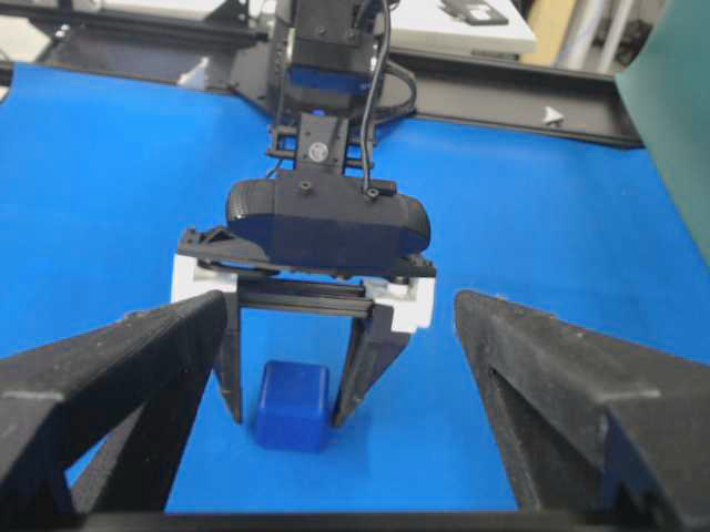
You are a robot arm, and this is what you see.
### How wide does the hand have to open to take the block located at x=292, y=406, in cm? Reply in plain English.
Something like 4.2 cm.

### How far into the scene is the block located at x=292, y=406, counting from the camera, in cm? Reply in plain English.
Around 42.0 cm.

